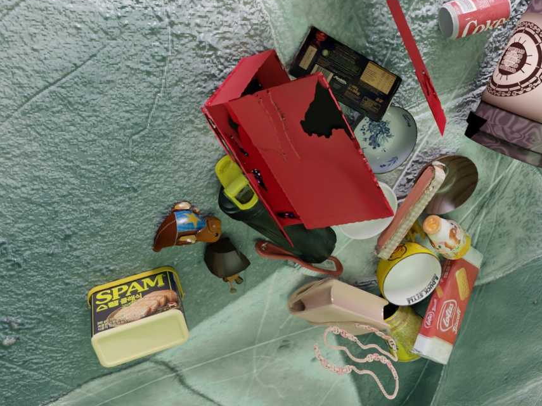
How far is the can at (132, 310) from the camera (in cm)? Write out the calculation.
Edges: (90, 340), (184, 311)
Real size across the line of sight: about 14.7 cm
Size in pixels = sqrt((184 - 90)^2 + (340 - 311)^2) = 98 px
Focal length: about 580 px
Depth = focal length * real size / size in pixels = 580 * 14.7 / 98 = 87.0 cm
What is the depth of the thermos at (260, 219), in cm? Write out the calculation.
Edges: (214, 168), (333, 252)
Real size across the line of sight: about 21.9 cm
Size in pixels = sqrt((333 - 214)^2 + (252 - 168)^2) = 146 px
Depth = focal length * real size / size in pixels = 580 * 21.9 / 146 = 87.0 cm
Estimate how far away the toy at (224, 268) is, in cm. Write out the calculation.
Edges: (207, 244), (242, 282)
Real size across the line of sight: about 8.2 cm
Size in pixels = sqrt((242 - 207)^2 + (282 - 244)^2) = 52 px
Depth = focal length * real size / size in pixels = 580 * 8.2 / 52 = 91.5 cm
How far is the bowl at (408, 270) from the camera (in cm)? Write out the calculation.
Edges: (376, 273), (441, 273)
Real size across the line of sight: about 11.7 cm
Size in pixels = 441 - 376 = 65 px
Depth = focal length * real size / size in pixels = 580 * 11.7 / 65 = 104.4 cm
